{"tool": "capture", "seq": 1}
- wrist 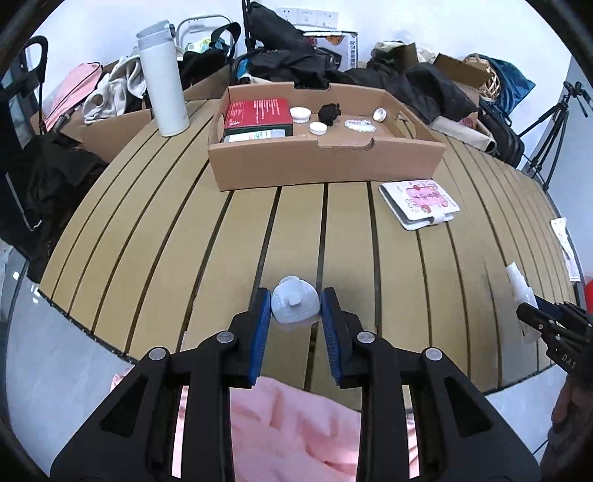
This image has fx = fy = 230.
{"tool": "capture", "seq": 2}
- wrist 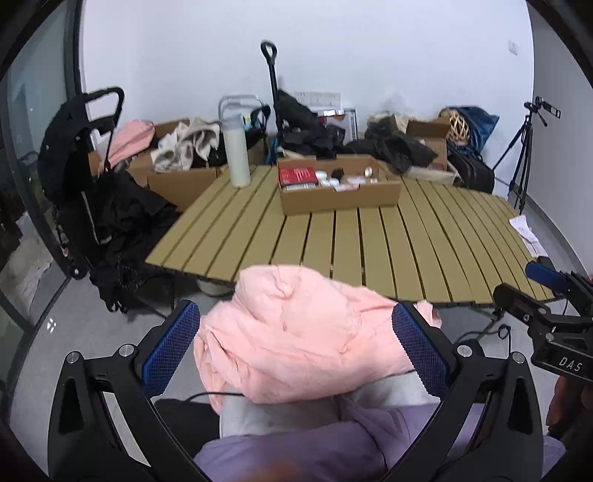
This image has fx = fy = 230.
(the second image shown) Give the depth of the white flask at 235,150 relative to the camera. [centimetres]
61.0 centimeters.
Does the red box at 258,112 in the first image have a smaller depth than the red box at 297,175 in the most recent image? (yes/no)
Yes.
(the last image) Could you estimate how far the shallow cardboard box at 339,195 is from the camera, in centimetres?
53.3 centimeters.
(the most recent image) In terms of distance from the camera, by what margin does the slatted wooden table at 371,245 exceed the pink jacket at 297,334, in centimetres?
20.3 centimeters.
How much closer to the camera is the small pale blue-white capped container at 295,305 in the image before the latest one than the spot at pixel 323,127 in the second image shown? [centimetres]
89.1 centimeters.
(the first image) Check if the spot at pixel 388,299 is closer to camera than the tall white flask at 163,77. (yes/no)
Yes.
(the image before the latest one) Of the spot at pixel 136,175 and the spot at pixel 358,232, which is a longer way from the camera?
The spot at pixel 136,175.
